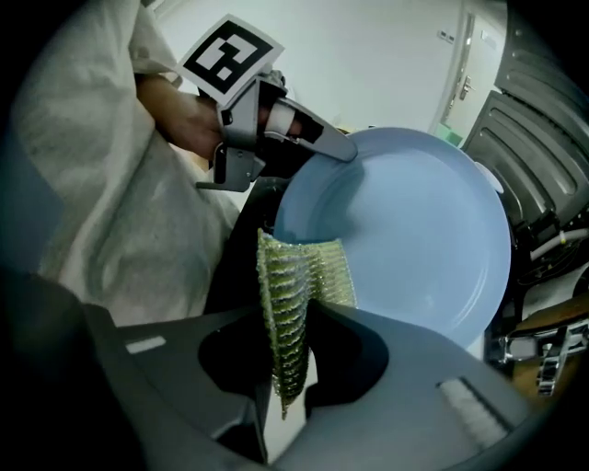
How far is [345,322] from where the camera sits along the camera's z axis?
6.3 cm

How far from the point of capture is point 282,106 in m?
0.095

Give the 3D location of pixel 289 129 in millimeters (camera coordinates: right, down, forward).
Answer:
(-8, -98, 114)

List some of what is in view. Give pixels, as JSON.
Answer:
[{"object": "green mesh scrubber", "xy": [287, 308]}]

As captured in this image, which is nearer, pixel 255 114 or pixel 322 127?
pixel 255 114

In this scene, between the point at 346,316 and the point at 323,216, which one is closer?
the point at 346,316

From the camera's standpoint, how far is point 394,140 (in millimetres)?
125

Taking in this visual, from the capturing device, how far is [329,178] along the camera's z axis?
162 mm

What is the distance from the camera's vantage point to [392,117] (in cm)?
125.5

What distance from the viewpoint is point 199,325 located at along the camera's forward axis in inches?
2.00

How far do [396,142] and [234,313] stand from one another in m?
0.221

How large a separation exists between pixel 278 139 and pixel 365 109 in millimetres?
2060

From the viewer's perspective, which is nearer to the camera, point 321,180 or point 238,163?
point 238,163

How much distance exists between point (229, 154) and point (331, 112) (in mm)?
2070

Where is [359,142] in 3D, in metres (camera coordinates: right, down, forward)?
(0.071, -0.103, 0.135)

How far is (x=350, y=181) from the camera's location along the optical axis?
0.541 feet

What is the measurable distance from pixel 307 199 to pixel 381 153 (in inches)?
4.26

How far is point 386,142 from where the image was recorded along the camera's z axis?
0.129 m
